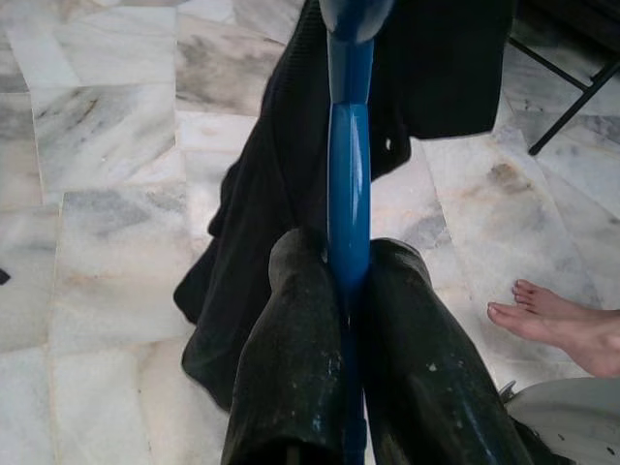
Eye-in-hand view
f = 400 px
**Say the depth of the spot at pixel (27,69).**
~39.3 in

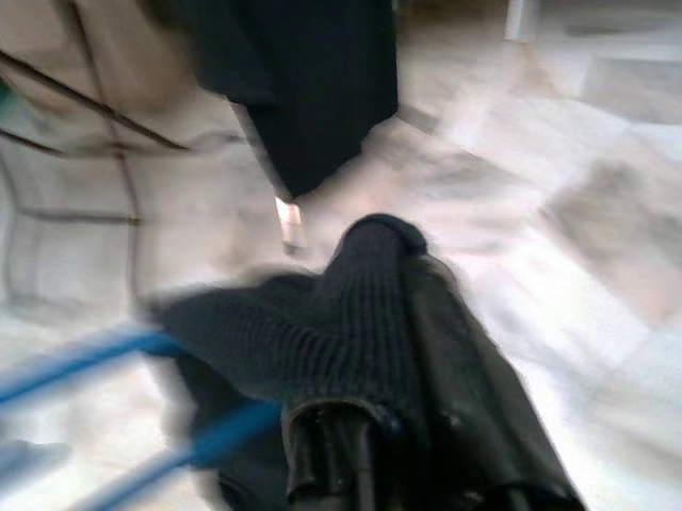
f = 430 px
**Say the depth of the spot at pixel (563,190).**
~37.6 in

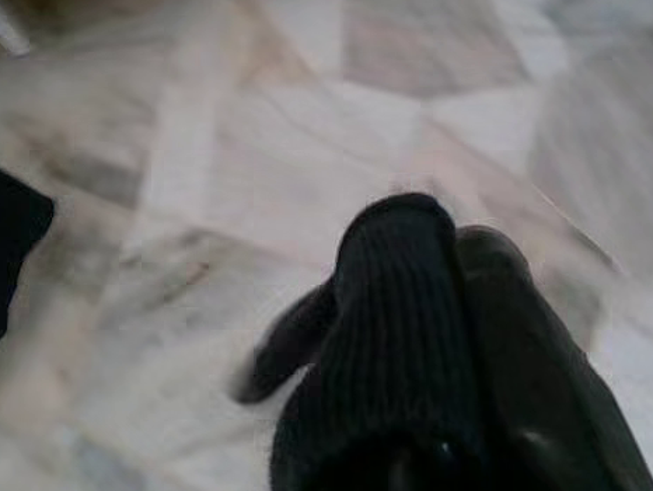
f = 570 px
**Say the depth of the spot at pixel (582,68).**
~32.3 in

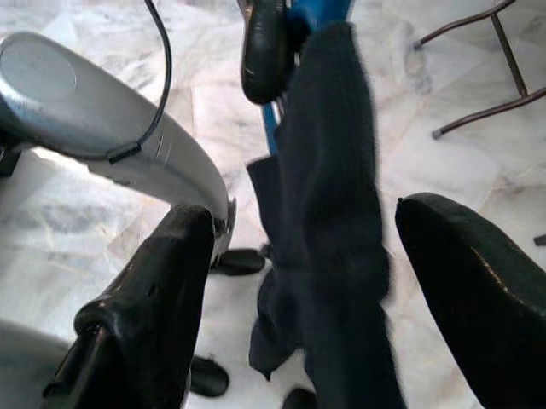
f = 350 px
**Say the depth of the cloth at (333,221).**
~3.6 in

